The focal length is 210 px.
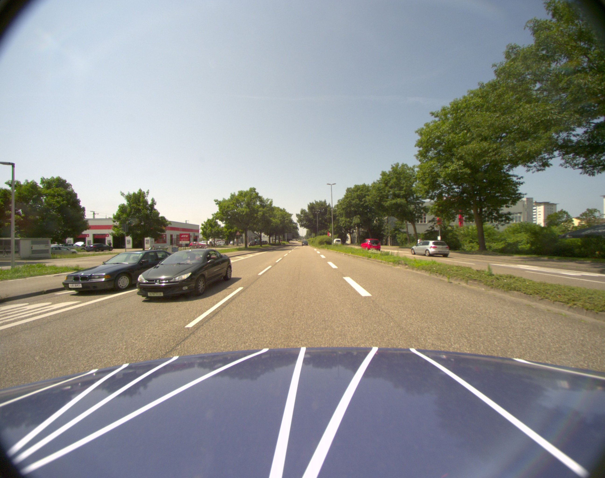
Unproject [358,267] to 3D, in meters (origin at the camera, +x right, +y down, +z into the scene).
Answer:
(3.13, 1.48, 12.07)

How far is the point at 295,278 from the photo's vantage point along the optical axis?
9.39 meters

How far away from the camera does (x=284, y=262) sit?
16253 mm

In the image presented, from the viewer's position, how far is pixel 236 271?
12036 mm

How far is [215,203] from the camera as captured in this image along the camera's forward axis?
111 ft

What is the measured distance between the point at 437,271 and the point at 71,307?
12.1 meters

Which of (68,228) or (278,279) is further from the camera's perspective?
(68,228)

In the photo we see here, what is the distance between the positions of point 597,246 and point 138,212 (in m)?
44.6

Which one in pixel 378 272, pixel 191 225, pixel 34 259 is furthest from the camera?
pixel 191 225

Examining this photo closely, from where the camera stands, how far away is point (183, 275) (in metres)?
6.08

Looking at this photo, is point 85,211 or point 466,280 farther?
point 85,211

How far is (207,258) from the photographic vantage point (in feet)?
26.0

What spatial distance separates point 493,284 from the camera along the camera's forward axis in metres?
5.94

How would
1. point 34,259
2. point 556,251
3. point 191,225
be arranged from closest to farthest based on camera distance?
point 34,259 < point 556,251 < point 191,225

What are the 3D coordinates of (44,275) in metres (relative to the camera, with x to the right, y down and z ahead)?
(-12.42, 1.64, 10.19)

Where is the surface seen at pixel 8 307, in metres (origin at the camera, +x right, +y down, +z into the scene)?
(-8.86, 1.97, 6.38)

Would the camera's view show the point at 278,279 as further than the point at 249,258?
No

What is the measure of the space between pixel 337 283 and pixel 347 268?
12.9 ft

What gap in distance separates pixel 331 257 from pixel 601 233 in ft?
65.9

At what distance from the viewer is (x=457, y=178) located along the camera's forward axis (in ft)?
71.4

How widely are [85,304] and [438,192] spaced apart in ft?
88.8

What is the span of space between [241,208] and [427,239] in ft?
111

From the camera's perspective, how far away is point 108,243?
160ft
